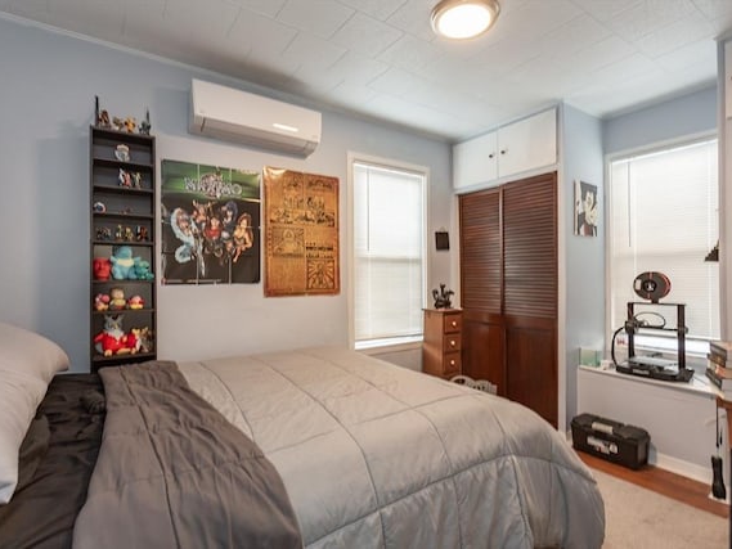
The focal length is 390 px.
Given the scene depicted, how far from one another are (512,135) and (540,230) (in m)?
0.88

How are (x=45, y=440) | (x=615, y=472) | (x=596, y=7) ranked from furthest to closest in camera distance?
(x=615, y=472) > (x=596, y=7) > (x=45, y=440)

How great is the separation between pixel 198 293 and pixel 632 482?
9.91ft

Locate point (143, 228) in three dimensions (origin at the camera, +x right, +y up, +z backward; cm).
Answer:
(-138, 29, -242)

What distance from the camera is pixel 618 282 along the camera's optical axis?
3.28 meters

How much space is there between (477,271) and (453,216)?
635 millimetres

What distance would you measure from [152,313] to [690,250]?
12.2 feet

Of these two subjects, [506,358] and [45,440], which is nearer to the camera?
[45,440]

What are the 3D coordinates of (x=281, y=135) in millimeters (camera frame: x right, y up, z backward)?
(-593, 971, -2731)

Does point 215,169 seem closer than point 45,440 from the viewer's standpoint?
No

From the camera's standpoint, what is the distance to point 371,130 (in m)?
3.43

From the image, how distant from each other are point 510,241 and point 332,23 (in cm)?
225

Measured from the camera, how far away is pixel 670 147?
2951 mm

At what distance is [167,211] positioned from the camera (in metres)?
2.52

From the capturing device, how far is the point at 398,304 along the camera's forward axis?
3657 millimetres

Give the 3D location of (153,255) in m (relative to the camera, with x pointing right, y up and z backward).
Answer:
(-1.30, 0.12, -2.38)

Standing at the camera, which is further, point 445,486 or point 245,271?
point 245,271

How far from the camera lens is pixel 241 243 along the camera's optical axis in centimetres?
277

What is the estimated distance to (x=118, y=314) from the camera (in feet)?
7.55

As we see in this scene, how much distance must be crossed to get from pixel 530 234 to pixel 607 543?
2163 mm

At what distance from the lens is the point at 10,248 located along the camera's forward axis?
2085 millimetres

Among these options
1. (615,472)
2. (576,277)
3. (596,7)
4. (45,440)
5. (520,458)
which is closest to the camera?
(45,440)

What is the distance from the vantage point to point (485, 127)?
3590mm
